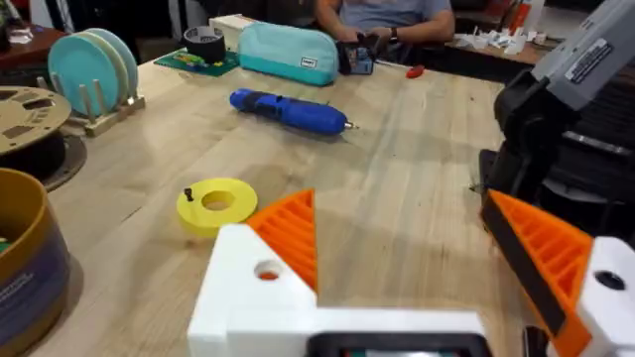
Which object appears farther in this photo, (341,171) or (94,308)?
(341,171)

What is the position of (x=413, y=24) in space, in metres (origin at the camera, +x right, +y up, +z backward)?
(0.424, 0.680, -1.555)

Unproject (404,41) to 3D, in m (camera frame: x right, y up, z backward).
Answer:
(0.368, 0.579, -1.482)

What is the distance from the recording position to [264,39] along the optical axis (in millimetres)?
778

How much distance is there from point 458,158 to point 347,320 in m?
0.514

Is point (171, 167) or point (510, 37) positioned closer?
point (171, 167)

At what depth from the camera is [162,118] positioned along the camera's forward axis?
23.37 inches

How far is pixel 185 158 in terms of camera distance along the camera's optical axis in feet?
1.661

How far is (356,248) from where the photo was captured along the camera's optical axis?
393 mm

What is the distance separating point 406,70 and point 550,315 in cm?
83.5

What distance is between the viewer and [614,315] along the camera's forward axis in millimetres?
129

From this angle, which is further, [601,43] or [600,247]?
[601,43]

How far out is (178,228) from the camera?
393 mm

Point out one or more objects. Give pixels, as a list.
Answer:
- yellow plastic ring-shaped disc [215,203]

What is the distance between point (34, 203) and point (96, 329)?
0.119 metres

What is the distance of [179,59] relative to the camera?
795mm

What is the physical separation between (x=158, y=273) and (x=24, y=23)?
143.7 cm

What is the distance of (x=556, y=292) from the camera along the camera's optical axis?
0.484ft
